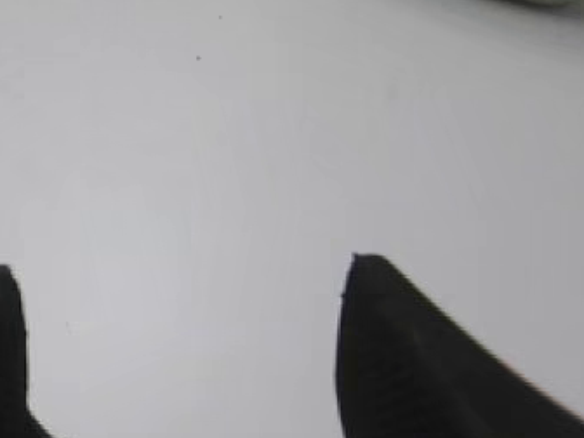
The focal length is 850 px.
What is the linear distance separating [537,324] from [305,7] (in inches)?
8.16

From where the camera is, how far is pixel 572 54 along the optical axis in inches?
18.72

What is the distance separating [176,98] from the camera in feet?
1.395

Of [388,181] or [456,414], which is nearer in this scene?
[456,414]

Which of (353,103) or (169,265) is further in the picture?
(353,103)

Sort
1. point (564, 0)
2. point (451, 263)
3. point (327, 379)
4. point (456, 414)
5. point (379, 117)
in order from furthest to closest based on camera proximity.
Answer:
point (564, 0)
point (379, 117)
point (451, 263)
point (327, 379)
point (456, 414)

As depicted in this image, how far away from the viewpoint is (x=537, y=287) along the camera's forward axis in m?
0.393

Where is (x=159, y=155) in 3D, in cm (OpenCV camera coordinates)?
(-6.4, -3.0, 40.5)

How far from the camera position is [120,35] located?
444mm

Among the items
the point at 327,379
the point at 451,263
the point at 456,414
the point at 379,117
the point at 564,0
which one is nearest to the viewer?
the point at 456,414

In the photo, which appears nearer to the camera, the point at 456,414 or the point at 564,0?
the point at 456,414

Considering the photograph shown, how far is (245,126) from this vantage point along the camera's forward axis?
42.1cm

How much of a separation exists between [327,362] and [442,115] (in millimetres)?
150

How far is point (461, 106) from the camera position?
446 mm

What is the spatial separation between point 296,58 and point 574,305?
0.588 ft

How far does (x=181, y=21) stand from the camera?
0.454 m

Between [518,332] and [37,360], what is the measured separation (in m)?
0.202

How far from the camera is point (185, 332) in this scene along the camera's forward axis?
0.360 metres

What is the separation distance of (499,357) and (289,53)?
18.6 centimetres

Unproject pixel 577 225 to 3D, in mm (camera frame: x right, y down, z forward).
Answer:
(131, 2, 414)

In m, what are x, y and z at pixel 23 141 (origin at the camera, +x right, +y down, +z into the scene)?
(-0.129, -0.037, 0.399)

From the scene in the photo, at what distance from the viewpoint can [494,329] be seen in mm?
380

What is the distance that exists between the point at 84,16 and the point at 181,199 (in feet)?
0.424
